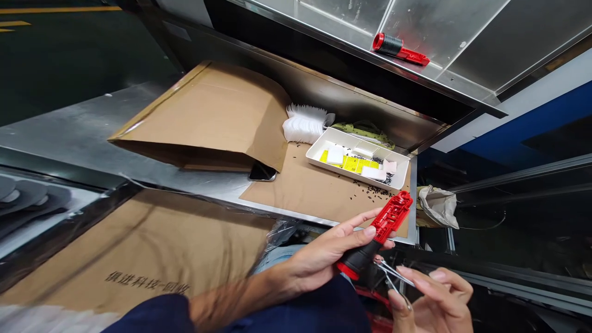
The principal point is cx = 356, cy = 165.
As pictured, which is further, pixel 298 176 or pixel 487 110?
pixel 298 176

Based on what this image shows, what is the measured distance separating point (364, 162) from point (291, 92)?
49.9cm

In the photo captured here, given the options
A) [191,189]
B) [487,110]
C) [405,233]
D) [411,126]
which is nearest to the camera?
[487,110]

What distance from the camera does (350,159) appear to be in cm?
62.3

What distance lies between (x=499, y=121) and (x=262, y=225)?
100.6cm

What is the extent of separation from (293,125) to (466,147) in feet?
2.624

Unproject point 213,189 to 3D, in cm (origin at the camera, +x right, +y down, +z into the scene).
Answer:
(-40.9, 9.1, 43.0)

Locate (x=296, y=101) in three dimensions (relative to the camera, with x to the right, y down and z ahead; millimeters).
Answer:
(-258, -363, 651)

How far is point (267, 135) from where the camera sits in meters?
0.458

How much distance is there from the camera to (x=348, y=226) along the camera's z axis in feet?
0.684

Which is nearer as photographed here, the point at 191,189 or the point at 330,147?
the point at 191,189

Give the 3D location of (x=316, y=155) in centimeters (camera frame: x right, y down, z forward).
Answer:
(-15.6, -5.0, 58.6)

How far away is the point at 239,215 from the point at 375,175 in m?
0.515

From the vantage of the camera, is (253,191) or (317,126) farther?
(317,126)

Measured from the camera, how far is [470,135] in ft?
2.240

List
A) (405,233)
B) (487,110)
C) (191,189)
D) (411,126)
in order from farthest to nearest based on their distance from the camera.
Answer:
1. (411,126)
2. (405,233)
3. (191,189)
4. (487,110)

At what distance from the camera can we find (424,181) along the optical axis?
1.577 m

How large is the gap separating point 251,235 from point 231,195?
21.6 centimetres

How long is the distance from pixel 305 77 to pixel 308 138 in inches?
12.47

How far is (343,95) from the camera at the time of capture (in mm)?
610

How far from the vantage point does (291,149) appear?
22.83 inches

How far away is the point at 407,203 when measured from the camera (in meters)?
0.222

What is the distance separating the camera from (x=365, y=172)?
1.920 feet
